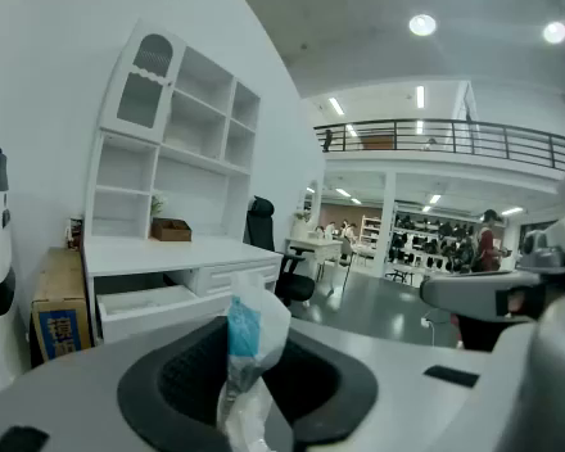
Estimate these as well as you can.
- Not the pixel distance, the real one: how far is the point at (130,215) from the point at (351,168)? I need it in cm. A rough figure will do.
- About 498 centimeters.
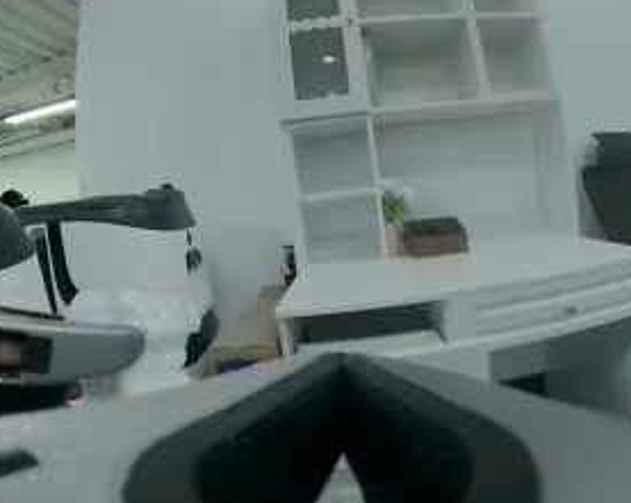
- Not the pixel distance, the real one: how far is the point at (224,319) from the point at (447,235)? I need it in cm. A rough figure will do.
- About 95 centimeters.
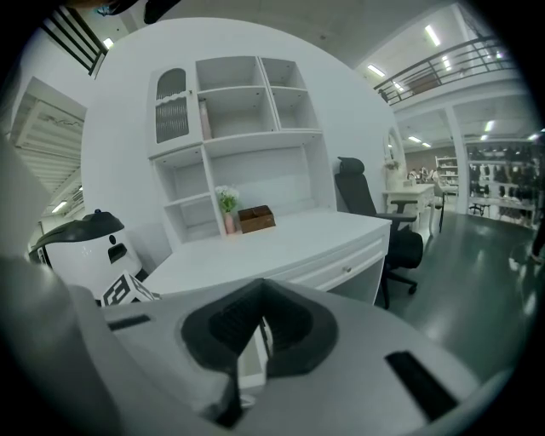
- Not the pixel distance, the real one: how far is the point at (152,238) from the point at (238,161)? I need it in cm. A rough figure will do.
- About 83 centimeters.
